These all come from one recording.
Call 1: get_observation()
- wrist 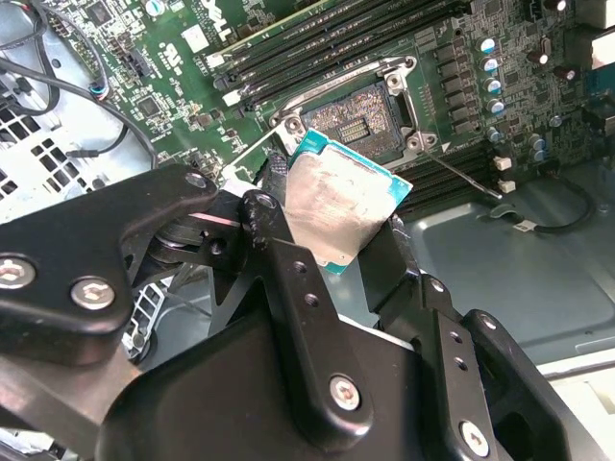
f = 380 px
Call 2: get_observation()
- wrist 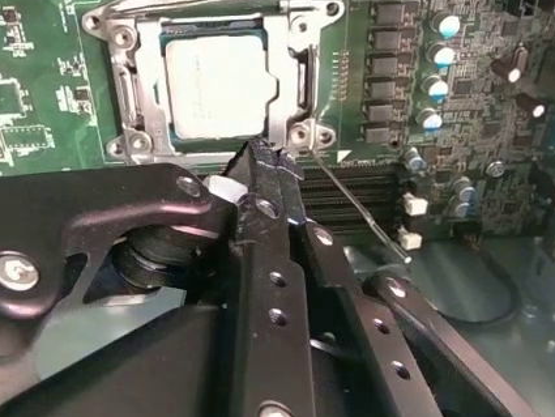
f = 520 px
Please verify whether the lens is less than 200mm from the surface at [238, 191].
Yes.
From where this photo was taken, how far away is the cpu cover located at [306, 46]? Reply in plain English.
Seen from the camera, the cpu cover located at [306, 46] lies at a depth of 209mm.
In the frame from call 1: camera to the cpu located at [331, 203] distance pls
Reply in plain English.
Relative to the camera, the cpu located at [331, 203] sits at a depth of 141mm.
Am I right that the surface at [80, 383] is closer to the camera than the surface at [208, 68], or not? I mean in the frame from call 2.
Yes.
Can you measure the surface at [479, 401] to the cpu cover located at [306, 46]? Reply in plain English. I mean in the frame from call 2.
distance from the surface at [479, 401] to the cpu cover located at [306, 46] is roughly 152mm
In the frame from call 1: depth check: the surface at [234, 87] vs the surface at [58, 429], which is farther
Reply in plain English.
Looking at the surface at [234, 87] and the surface at [58, 429], the one further back is the surface at [234, 87].
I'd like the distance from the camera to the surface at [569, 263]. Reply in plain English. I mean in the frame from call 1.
The surface at [569, 263] appears at a camera distance of 225mm.
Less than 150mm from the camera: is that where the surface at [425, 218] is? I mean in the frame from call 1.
No.
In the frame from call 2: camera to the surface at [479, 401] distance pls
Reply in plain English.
The camera depth at the surface at [479, 401] is 98mm.
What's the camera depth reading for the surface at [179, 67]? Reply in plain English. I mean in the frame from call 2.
The surface at [179, 67] has a depth from the camera of 203mm.
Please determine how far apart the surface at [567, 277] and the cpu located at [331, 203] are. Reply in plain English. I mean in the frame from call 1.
Measured point to point, the surface at [567, 277] and the cpu located at [331, 203] are 167mm apart.
